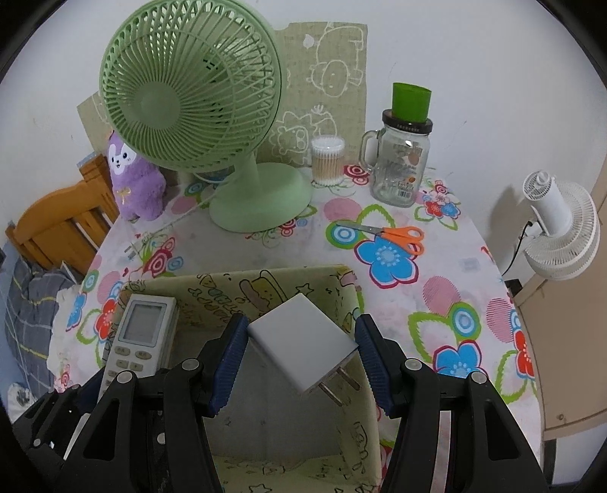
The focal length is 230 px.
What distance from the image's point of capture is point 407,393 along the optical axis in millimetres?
62

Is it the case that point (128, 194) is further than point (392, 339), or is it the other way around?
point (128, 194)

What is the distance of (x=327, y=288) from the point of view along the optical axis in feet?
0.568

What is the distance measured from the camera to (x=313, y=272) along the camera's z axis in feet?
0.535

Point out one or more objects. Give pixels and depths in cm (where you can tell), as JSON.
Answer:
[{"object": "remote", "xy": [140, 338], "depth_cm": 13.2}, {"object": "open box", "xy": [265, 288], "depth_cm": 17.0}, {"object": "white charger", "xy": [303, 341], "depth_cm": 10.8}, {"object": "glass jar", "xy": [401, 162]}, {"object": "table", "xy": [436, 266], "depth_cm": 26.7}, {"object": "green fan", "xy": [197, 94], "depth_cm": 14.1}]

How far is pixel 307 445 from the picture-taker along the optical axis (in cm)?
15.8

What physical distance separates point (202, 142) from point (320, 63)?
0.261 m

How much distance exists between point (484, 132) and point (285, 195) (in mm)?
472

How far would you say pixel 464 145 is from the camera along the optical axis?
38.0 centimetres

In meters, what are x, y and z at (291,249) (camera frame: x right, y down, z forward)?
(-0.014, -0.013, 0.303)

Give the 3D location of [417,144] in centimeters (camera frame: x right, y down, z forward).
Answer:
(15.3, -15.3, 25.5)

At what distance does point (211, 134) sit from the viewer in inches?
7.13

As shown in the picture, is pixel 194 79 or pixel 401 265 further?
pixel 401 265

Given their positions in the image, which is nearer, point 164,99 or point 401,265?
point 164,99

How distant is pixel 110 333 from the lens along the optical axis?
0.137m

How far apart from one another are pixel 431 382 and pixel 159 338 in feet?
0.533

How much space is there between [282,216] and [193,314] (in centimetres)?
19.4

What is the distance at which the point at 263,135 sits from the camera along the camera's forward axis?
0.207 m
